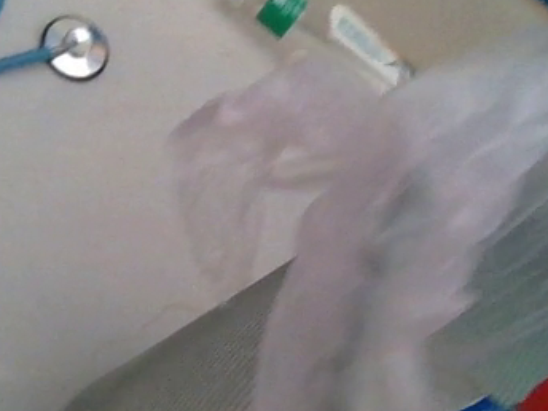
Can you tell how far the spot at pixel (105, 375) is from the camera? 13.9 in
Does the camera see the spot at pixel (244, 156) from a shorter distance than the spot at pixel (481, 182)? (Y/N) N
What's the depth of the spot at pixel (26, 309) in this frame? 13.5 in
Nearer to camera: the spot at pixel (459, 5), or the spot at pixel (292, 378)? The spot at pixel (292, 378)
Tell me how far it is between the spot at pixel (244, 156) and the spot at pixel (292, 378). 2.9 in
